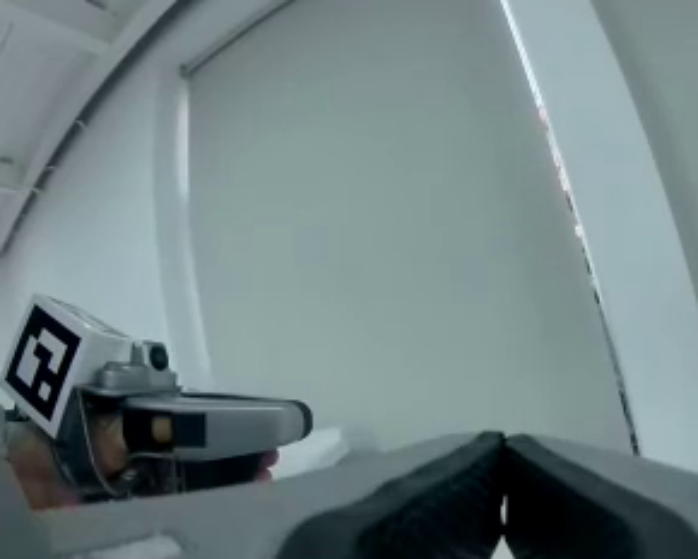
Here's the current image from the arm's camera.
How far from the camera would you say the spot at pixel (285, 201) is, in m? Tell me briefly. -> 1.45 meters, roughly.
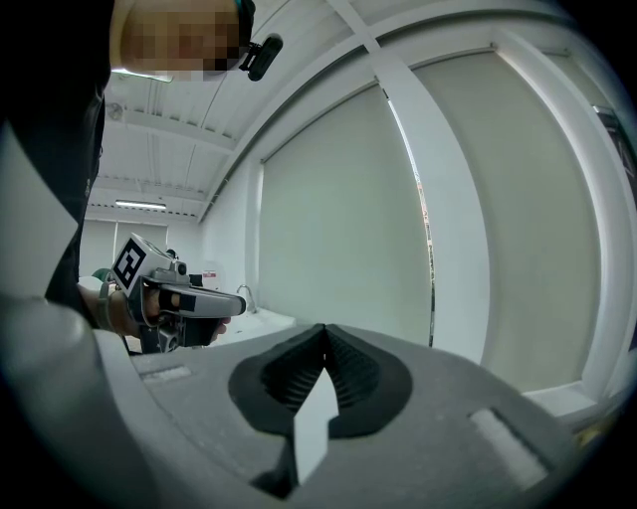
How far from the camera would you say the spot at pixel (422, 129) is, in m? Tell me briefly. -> 0.51 meters, roughly.
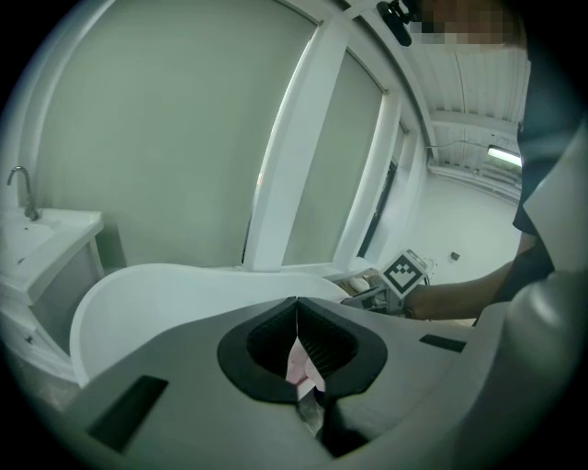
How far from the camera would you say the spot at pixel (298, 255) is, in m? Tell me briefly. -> 1.26 meters, roughly.
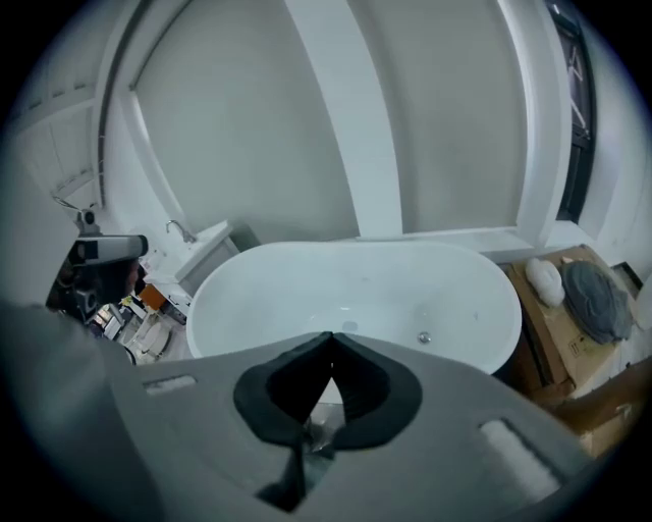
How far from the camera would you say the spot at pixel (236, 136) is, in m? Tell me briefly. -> 0.70 meters, roughly.
